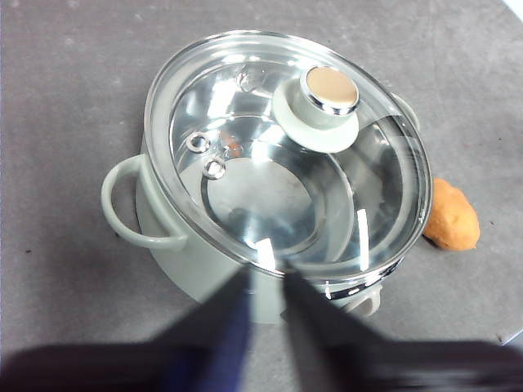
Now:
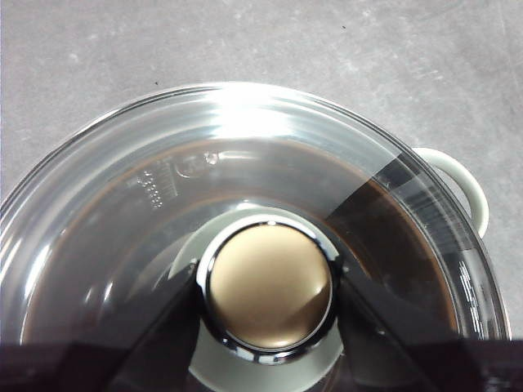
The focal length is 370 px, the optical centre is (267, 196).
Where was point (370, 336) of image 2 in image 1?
on the gripper
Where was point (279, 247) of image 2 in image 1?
[335, 70]
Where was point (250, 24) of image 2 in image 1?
[266, 25]
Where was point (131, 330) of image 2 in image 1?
on the gripper
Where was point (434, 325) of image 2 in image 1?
on the gripper
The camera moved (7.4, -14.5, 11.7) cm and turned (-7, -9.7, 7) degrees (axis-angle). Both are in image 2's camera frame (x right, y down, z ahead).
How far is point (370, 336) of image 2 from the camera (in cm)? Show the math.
Match in image 1: it moves with the camera, so can't triangulate
Estimated depth ≈ 10.0 cm
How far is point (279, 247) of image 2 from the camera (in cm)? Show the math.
Match in image 1: (335, 70)
Lens distortion: small
With the camera's turn undone = (335, 70) rotated by (7, 9.7, -7) degrees = (387, -2)
Disparity in y = -2 - 247 = -249 px
Pixels from centre = -2 - 196 = -198 px
Depth = (focal length · move down - pixels from centre · move ahead) / disparity = (370 · (-14.5) - (-198) · 11.7) / (-249) = (-5365 - (-2316.6)) / (-249) = -3048.4 / (-249) = 12.2 cm
